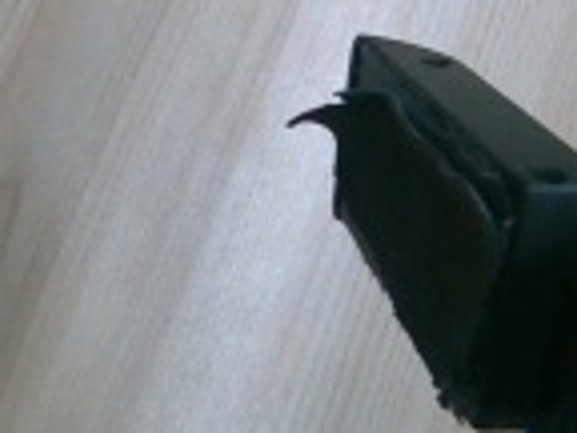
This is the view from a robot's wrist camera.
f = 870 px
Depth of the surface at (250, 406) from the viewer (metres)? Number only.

0.193

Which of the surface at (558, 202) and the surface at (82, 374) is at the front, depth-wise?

surface at (558, 202)

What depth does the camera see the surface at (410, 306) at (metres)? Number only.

0.097

